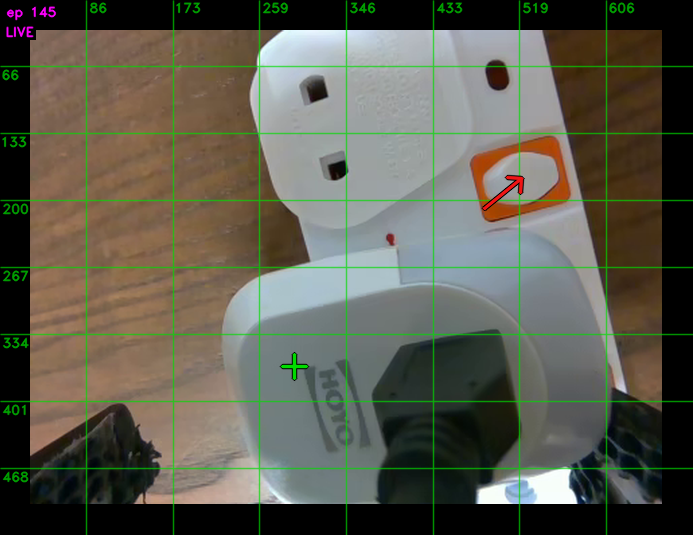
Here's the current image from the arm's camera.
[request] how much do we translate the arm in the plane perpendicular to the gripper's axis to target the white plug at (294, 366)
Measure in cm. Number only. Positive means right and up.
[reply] -0.6, 2.2
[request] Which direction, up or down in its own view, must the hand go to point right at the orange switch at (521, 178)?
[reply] up
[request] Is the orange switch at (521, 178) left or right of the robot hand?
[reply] right
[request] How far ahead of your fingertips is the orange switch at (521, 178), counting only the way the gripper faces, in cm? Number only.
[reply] 2.8
